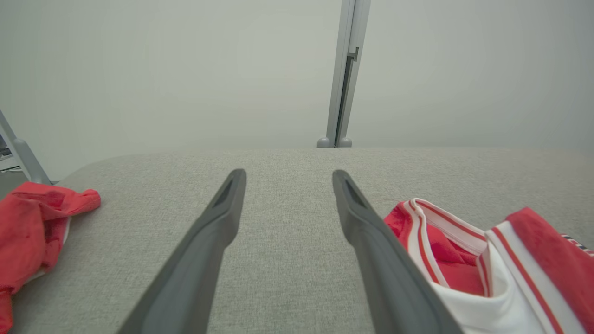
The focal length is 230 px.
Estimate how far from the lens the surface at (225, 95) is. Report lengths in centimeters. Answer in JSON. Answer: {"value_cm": 63.8}
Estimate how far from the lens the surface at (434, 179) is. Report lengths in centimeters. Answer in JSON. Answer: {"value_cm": 32.1}
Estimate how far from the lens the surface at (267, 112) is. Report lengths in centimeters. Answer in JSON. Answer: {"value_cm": 67.0}
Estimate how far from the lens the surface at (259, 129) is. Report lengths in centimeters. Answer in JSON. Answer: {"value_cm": 70.0}
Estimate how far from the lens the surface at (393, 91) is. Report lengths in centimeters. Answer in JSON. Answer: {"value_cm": 65.2}
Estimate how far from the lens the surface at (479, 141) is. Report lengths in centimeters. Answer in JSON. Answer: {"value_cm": 74.9}
